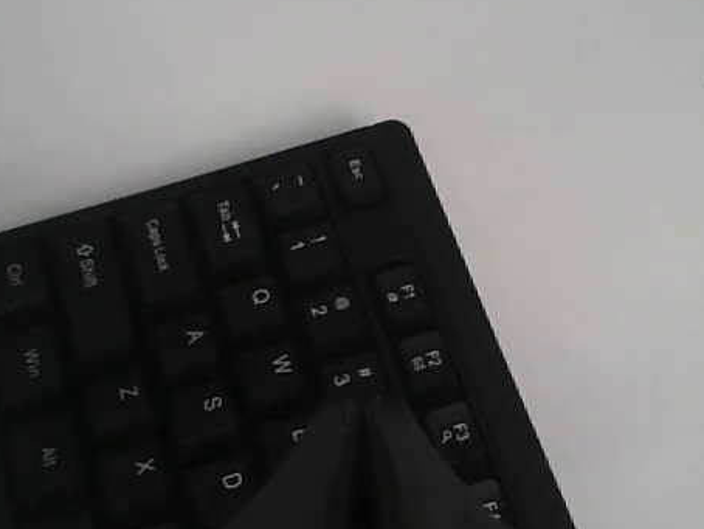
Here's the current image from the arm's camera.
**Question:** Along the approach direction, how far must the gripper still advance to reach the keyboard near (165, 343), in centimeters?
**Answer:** Close to 7.8 centimetres.

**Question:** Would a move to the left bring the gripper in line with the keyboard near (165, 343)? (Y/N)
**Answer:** Y.

